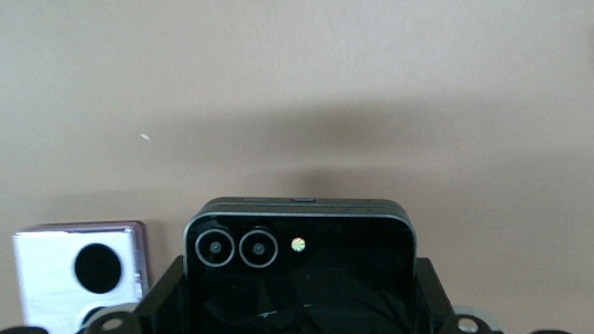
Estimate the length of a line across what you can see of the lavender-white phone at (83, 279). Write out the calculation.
Physical size ≈ 7.9 cm
Endpoints: (20, 286), (147, 273)
Size in the image = √((147 − 20)² + (286 − 273)²) = 128 px
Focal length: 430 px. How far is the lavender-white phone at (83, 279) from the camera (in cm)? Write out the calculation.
Distance = focal length × physical size / size in the image = 430 × 7.9 / 128 = 26.5 cm
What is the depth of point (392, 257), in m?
0.13
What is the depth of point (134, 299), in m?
0.26
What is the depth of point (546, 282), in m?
0.26
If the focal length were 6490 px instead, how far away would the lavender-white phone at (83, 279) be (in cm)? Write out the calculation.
Distance = focal length × physical size / size in the image = 6490 × 7.9 / 128 = 400.6 cm
